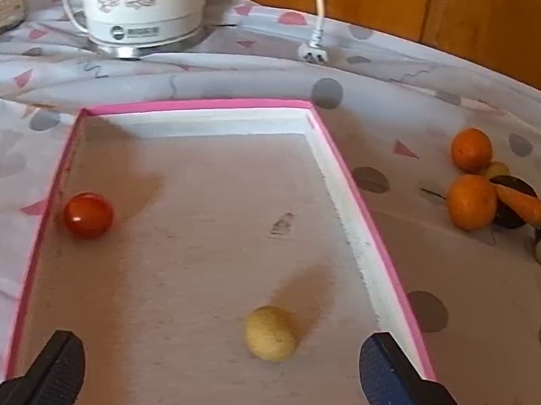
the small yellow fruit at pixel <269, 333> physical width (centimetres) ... 2.3
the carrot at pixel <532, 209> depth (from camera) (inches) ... 10.4
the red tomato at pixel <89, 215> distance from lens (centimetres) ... 25.1
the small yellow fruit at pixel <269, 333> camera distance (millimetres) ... 196
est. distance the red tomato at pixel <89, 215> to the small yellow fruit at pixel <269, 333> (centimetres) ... 12.8
